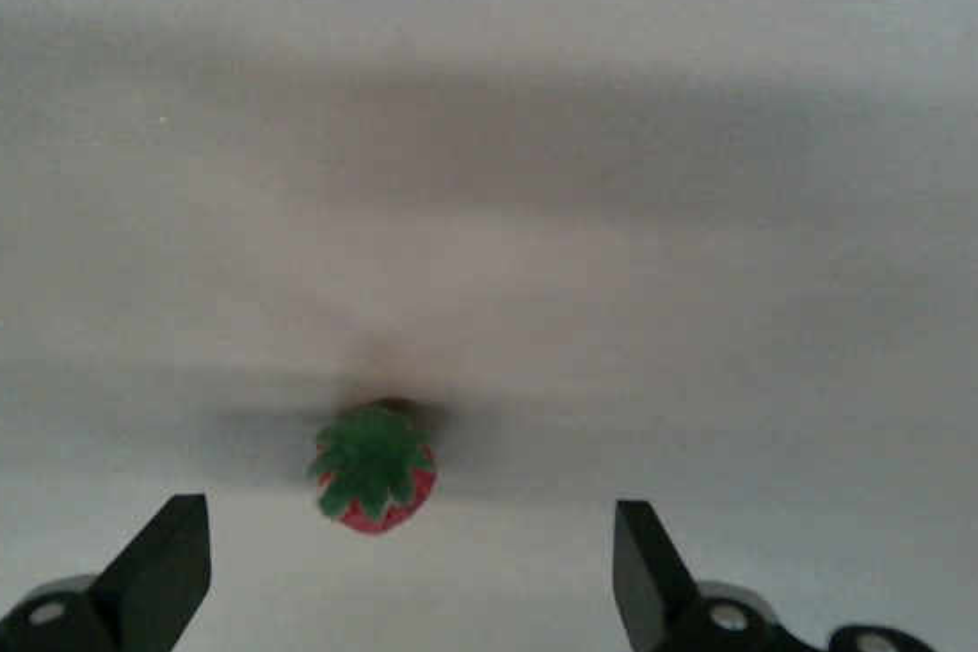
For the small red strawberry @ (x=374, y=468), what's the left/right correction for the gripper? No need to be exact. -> Maybe 1 centimeter to the left.
